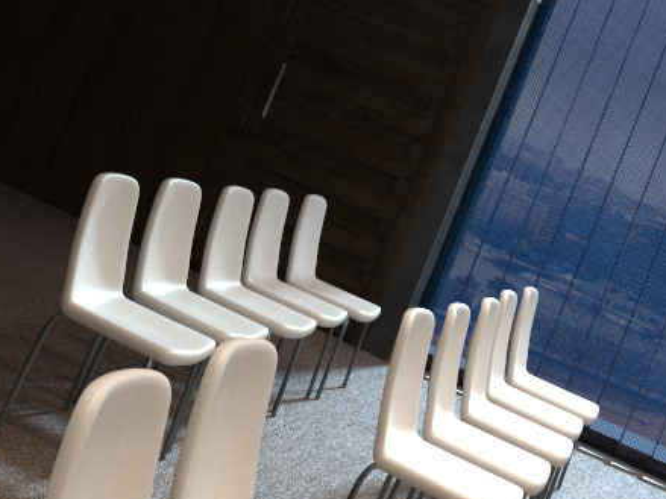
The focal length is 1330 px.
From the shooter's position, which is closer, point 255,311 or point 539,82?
point 255,311

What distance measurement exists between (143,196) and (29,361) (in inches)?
173

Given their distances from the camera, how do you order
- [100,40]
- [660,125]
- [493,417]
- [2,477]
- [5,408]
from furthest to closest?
1. [100,40]
2. [660,125]
3. [493,417]
4. [5,408]
5. [2,477]

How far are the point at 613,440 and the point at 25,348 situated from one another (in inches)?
159

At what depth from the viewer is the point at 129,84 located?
894 centimetres

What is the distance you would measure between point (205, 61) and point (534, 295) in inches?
120

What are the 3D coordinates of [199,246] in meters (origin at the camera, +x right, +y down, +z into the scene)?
(-0.87, -0.03, 8.83)

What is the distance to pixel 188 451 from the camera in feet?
9.12

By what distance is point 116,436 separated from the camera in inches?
94.4

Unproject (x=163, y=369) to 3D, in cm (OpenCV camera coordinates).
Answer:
(-76, 52, 619)

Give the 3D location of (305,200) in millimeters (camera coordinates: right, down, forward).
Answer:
(-139, -254, 6892)

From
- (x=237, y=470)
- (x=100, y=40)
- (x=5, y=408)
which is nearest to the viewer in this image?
(x=237, y=470)

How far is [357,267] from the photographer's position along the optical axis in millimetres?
8553

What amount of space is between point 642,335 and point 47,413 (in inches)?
172

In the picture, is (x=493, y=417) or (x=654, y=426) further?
(x=654, y=426)

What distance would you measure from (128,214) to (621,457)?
4.51 metres

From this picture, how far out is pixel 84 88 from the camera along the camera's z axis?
356 inches

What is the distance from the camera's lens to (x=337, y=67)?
8583mm

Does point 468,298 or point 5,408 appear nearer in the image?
point 5,408

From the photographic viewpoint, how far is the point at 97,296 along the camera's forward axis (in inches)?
190

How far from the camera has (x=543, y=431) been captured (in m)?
5.69

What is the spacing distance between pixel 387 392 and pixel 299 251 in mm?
2860

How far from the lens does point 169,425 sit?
5410 millimetres
